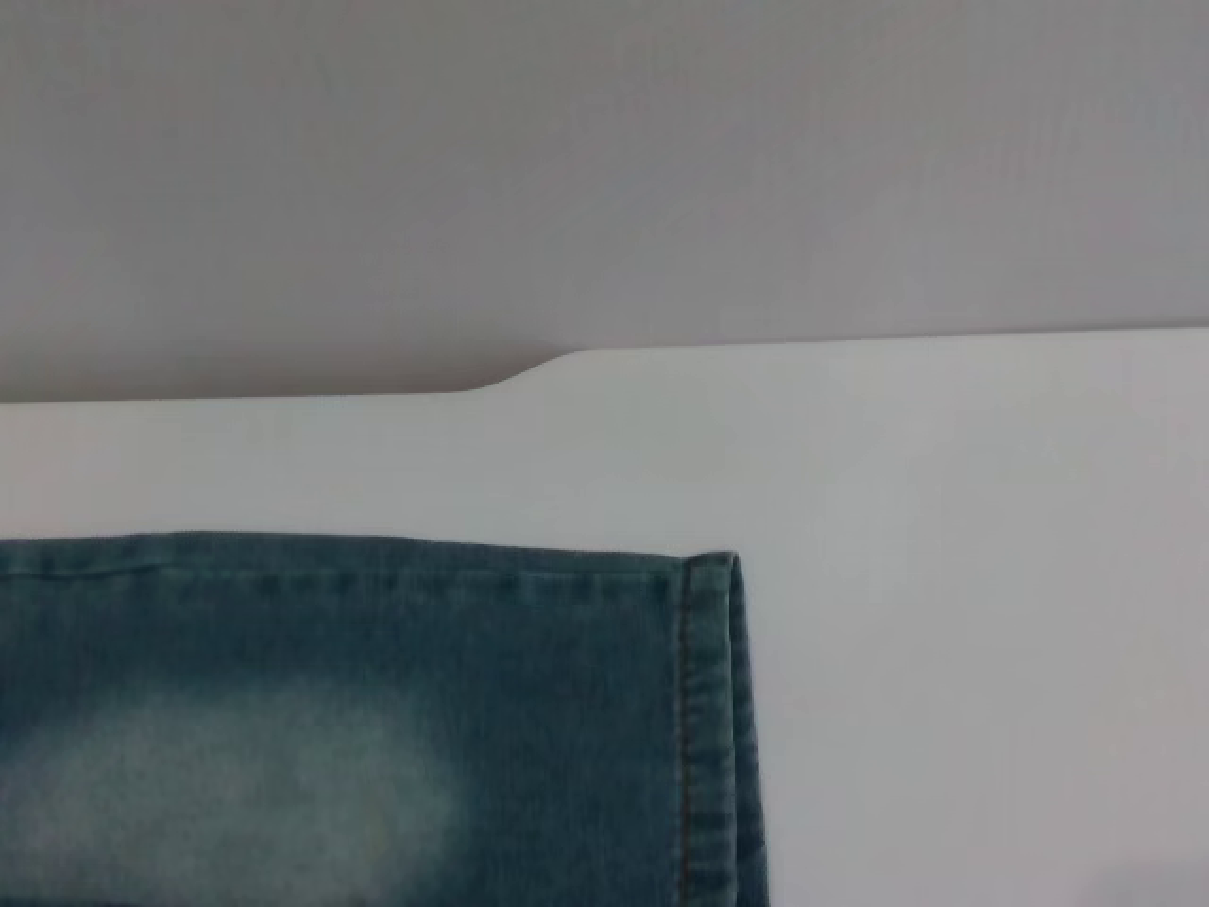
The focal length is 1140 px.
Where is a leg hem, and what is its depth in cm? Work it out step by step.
Pixel: (709, 735)
Edge pixels: (679, 730), (752, 730)
Span in pixels = 752 - 679 = 73 px
Real span: about 2.3 cm
Distance = focal length * real span / span in pixels = 1140 * 2.3 / 73 = 35.9 cm
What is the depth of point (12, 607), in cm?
44.2
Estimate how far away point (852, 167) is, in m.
0.417
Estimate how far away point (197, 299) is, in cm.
50.3
